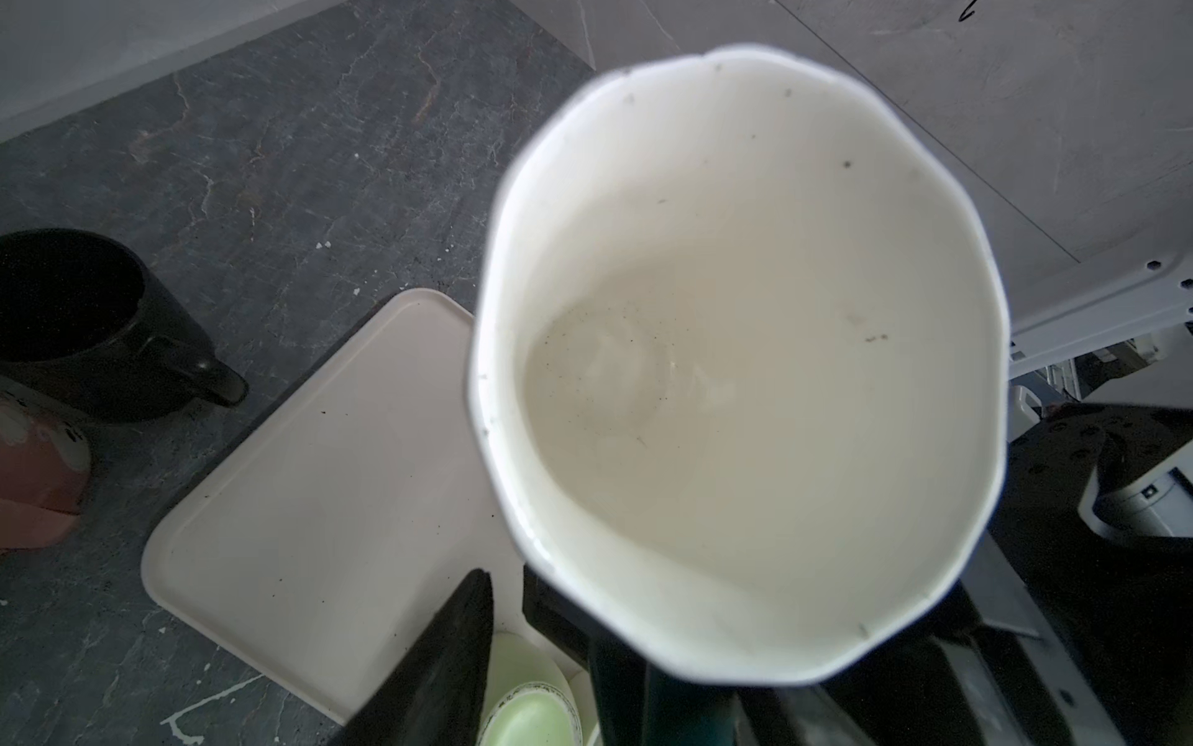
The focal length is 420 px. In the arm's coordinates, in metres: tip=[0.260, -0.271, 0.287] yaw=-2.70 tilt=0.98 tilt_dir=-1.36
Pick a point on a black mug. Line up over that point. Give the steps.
Black mug: pixel (101, 343)
Where the gripper would land: (482, 588)
Offset right in the image ≈ -0.223 m
Offset up in the image ≈ 0.112 m
Image right, in the arm's axes = (cos(yaw), sin(yaw)) = (cos(-2.70), sin(-2.70)) = (-0.904, -0.427)
Image up, in the arm's axes = (-sin(yaw), cos(yaw)) = (0.427, -0.904)
Move = offset right · image right + offset up · image up = -0.223 · (-0.904, -0.427) + 0.112 · (0.427, -0.904) = (0.249, -0.006) m
Target = tip + move = (0.260, -0.271) + (0.249, -0.006) = (0.509, -0.277) m
Length of the move = √(0.249² + (-0.006)²) = 0.249 m
Lined up before moving (within 0.02 m)? 0.249 ≥ 0.02, so no
